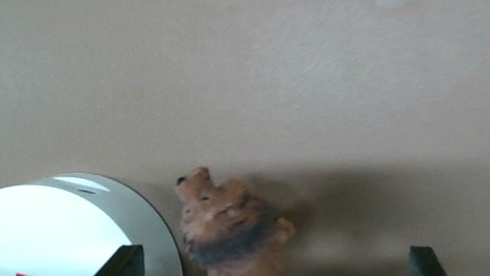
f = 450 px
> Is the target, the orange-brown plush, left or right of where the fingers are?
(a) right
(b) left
b
